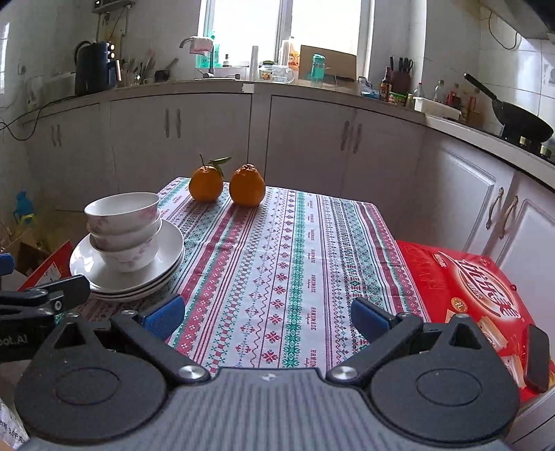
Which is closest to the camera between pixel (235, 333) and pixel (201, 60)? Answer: pixel (235, 333)
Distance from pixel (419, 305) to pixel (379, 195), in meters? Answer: about 0.972 m
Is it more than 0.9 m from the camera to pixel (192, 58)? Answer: yes
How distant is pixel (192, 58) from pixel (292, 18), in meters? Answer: about 0.686 m
